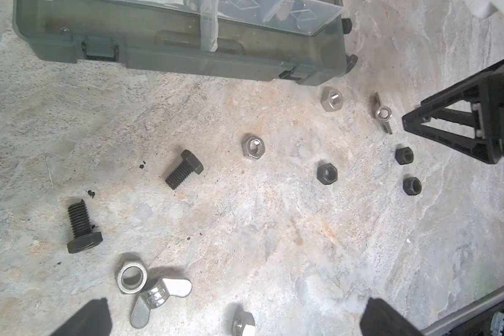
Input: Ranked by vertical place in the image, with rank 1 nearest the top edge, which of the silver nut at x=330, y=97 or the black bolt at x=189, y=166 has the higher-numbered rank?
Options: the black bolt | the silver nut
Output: the black bolt
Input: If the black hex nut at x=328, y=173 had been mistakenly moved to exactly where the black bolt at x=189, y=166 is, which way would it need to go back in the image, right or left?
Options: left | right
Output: right
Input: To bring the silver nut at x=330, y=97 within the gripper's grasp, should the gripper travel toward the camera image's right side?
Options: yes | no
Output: yes
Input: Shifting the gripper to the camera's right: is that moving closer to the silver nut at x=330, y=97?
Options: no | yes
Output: yes
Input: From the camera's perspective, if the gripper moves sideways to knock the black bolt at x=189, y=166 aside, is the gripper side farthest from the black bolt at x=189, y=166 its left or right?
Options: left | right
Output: right
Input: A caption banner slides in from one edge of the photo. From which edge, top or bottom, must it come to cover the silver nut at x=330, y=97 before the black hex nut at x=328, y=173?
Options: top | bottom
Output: top
